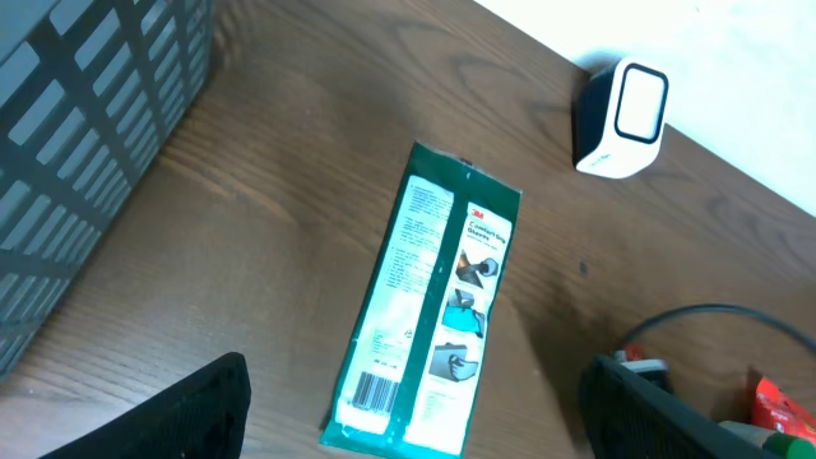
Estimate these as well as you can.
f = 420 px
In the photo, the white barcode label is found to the left of the gripper.
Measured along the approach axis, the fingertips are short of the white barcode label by 19.4 centimeters.
